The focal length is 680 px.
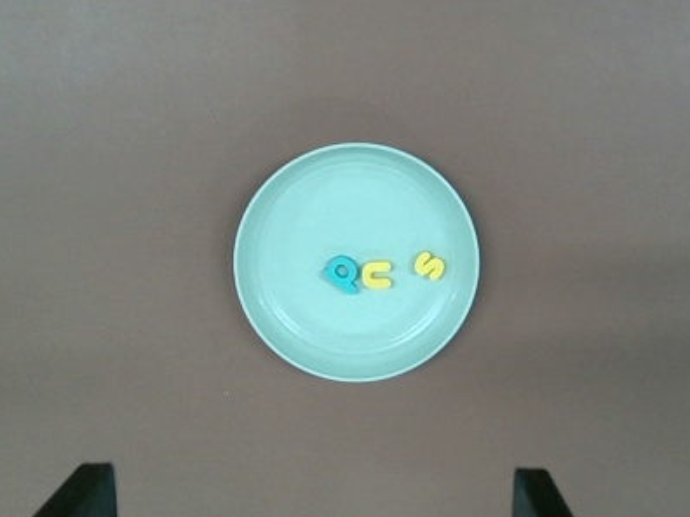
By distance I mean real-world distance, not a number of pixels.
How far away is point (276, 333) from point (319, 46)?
0.238m

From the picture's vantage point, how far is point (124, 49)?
0.540 metres

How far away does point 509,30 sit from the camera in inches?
20.67

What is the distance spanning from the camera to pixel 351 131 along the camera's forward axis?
547 millimetres

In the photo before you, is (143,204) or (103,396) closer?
(143,204)

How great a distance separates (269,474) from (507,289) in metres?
0.270

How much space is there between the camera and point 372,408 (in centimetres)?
59.8

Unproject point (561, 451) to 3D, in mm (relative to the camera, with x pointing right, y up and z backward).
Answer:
(194, -173, -600)

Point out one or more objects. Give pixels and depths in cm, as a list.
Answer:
- green plate [309,322]: 57.6 cm

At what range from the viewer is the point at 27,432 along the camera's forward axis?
2.023 ft

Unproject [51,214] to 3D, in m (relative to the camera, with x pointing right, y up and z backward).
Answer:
(-0.247, 0.037, -0.572)

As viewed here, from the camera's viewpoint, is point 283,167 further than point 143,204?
No

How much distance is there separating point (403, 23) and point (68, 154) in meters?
0.294

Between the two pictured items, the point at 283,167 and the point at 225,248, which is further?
the point at 225,248

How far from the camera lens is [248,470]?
0.616m

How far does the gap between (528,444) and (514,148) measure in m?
0.263

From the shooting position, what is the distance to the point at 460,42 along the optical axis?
20.81 inches

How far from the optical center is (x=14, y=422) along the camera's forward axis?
0.615 meters
